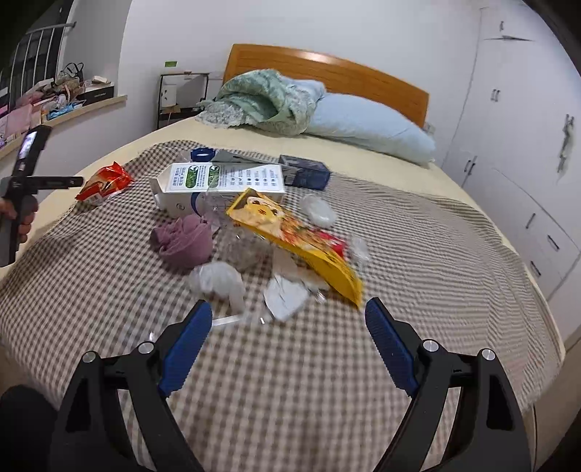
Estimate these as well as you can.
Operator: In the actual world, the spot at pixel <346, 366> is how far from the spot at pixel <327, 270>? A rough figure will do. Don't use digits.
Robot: twelve centimetres
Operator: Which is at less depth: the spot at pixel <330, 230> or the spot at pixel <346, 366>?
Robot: the spot at pixel <346, 366>
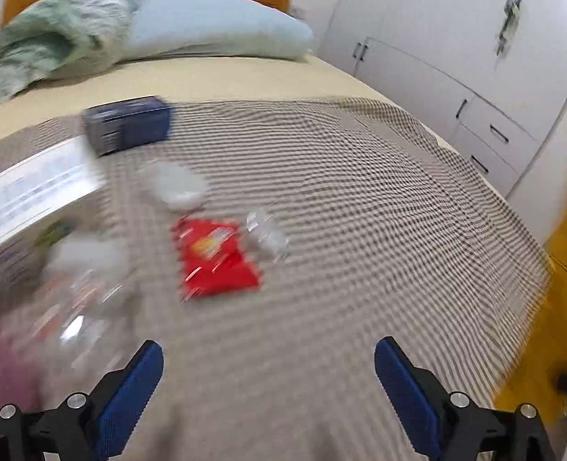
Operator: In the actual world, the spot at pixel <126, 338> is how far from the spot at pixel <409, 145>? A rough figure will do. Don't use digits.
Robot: seventy-five centimetres
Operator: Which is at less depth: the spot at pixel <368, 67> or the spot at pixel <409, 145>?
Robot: the spot at pixel <409, 145>
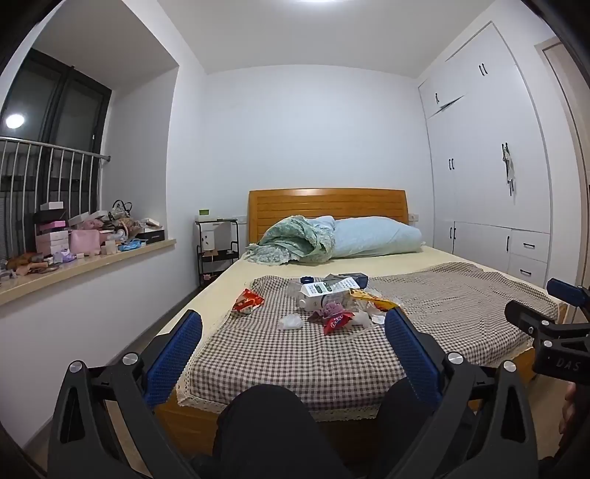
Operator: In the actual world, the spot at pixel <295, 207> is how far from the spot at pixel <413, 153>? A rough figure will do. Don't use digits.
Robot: one hundred sixty-one centimetres
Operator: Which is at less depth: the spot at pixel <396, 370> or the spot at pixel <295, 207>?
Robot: the spot at pixel <396, 370>
